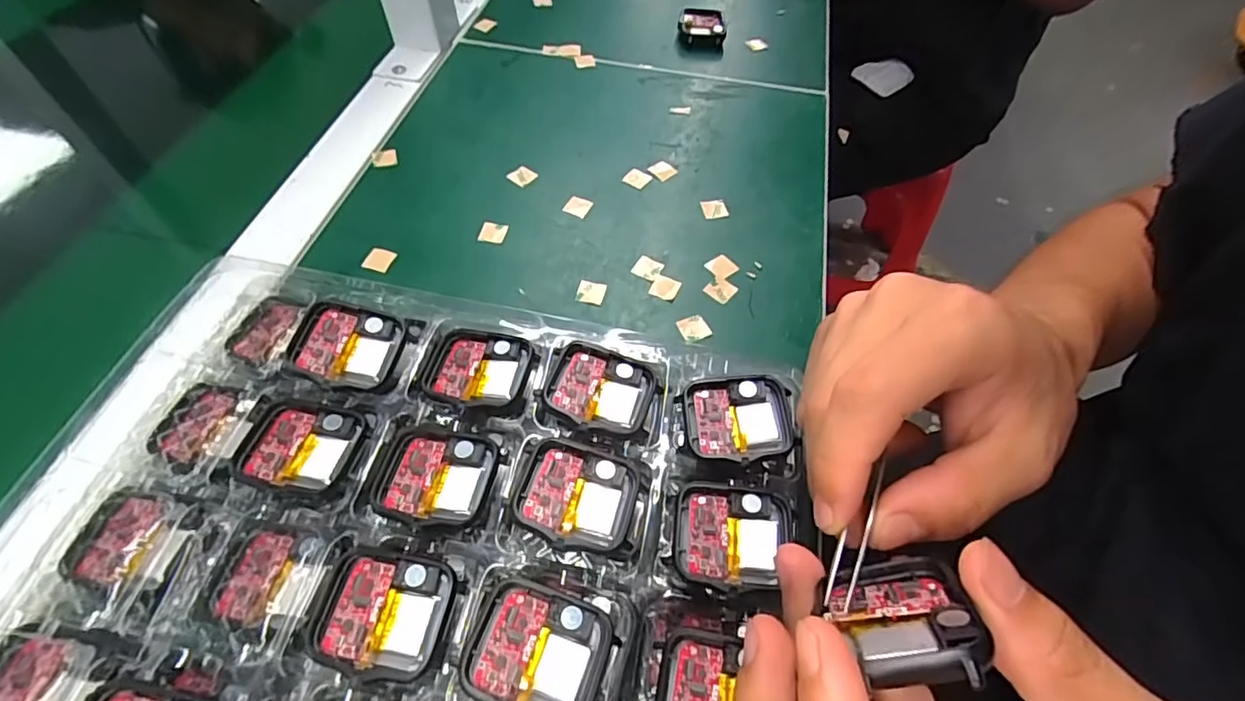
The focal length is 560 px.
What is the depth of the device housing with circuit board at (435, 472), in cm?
21.6
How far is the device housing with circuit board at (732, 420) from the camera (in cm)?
23.5
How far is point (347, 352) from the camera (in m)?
0.238
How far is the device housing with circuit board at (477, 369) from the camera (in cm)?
24.5
